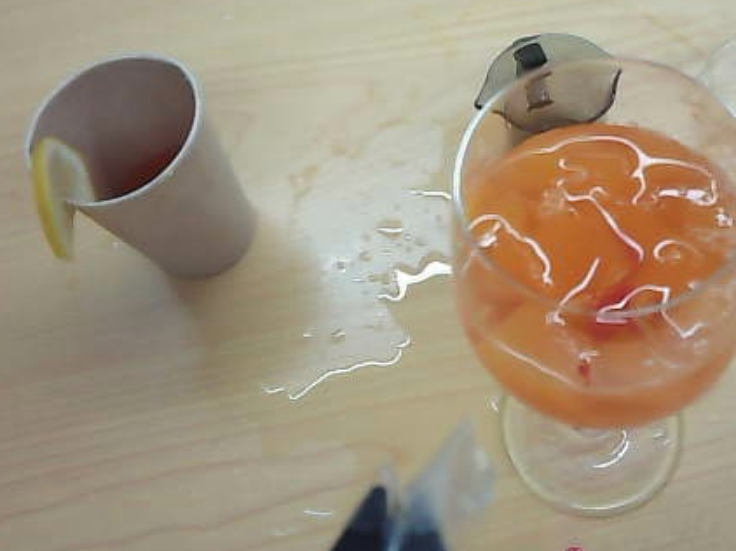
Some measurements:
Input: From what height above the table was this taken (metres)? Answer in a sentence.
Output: It's 0.342m up.
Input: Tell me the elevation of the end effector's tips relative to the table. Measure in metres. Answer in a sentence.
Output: I'd estimate 0.243m.
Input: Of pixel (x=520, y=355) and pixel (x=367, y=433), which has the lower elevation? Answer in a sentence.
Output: Pixel (x=367, y=433) is lower.
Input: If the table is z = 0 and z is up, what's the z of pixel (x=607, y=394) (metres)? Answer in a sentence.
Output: It's 0.163m up.
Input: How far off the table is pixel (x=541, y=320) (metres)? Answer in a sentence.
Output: It's 0.173m up.
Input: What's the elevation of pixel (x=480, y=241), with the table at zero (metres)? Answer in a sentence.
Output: Its height is 0.168m.
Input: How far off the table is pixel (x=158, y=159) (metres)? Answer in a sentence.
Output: It's 0.038m up.
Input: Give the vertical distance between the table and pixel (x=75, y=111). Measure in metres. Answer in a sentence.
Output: Its height is 0.082m.
